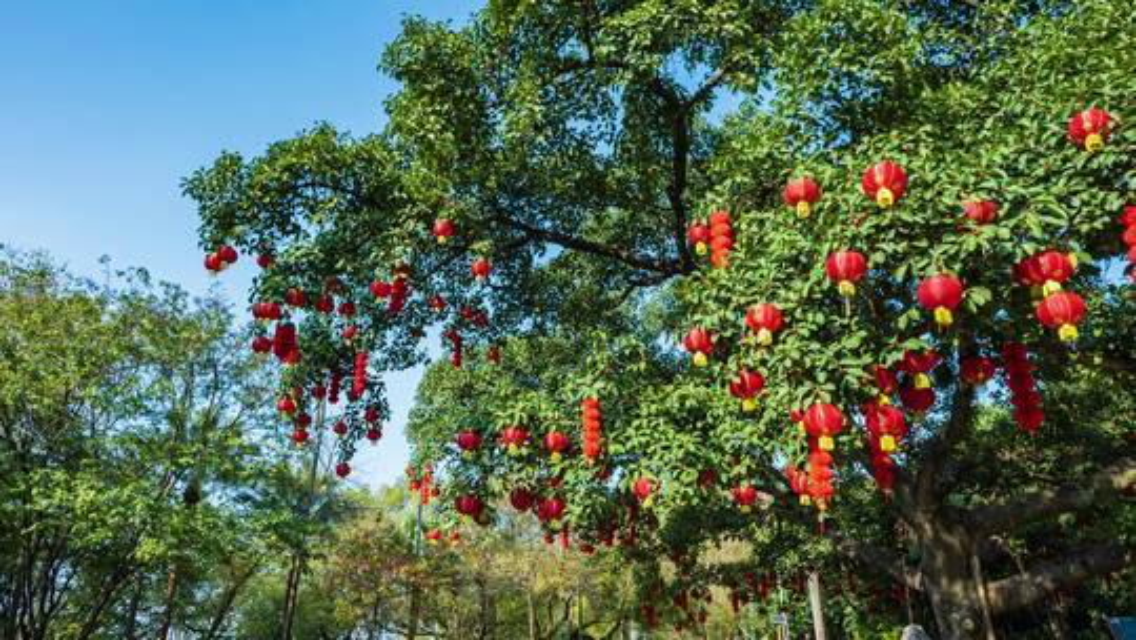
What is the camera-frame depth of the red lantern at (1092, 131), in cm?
522.3
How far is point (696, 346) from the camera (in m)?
6.44
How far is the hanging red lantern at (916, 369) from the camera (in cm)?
573.8
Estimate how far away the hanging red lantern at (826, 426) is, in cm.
554.7
